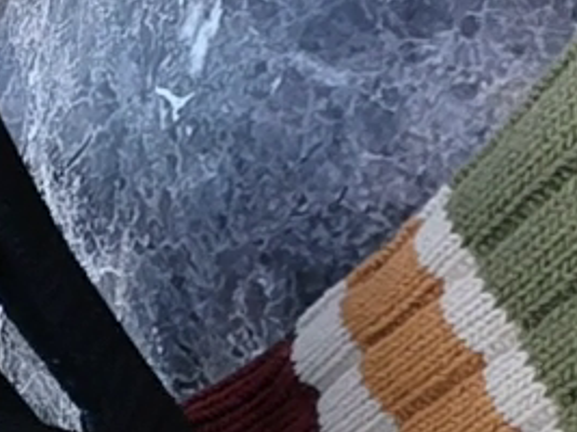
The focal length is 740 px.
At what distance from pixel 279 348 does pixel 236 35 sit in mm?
67

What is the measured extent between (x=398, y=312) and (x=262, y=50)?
64 millimetres

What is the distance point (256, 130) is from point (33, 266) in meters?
0.054

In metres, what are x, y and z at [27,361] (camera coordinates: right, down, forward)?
(-0.075, 0.042, 0.202)

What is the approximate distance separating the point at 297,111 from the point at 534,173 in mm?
54

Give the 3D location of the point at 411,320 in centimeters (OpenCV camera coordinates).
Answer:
(1.5, 1.3, 8.9)

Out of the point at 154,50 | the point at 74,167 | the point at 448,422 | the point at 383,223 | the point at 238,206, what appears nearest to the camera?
the point at 448,422

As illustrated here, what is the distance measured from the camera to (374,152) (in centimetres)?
10.7

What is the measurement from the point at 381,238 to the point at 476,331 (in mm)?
25

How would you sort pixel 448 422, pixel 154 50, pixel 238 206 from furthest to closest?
pixel 154 50 > pixel 238 206 > pixel 448 422

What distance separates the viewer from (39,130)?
0.228 metres

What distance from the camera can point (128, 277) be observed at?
6.28 inches

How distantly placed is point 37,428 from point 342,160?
0.059 meters

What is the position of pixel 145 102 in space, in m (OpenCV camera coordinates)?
(-0.033, -0.027, 0.169)

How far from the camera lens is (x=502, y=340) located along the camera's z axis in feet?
0.258

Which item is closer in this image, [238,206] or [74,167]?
[238,206]

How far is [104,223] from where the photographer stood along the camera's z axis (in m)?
0.175

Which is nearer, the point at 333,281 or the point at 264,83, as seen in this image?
the point at 333,281

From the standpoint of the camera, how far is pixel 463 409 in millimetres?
81

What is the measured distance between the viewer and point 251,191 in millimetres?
129

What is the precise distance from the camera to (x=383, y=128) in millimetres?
106

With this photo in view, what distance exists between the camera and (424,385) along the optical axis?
86 millimetres
